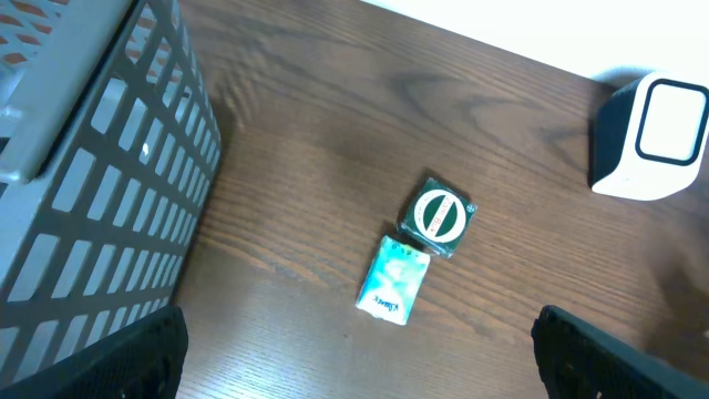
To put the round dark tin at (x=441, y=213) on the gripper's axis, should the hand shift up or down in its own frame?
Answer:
To aim directly at the round dark tin at (x=441, y=213), the end effector must shift, in its own frame, down.
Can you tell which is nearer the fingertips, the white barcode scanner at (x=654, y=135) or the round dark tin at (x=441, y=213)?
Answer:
The round dark tin is closer.
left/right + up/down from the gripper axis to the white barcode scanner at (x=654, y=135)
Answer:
You'd move 31.1 centimetres to the right and 3.2 centimetres down.
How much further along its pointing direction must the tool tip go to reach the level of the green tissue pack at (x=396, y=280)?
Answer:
Roughly 21.0 centimetres.
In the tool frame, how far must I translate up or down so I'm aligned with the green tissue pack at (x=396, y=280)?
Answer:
In the end effector's frame, the vertical correction needed to align with the green tissue pack at (x=396, y=280) is 15.3 centimetres down.
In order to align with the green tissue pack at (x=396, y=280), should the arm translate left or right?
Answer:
Looks like right.
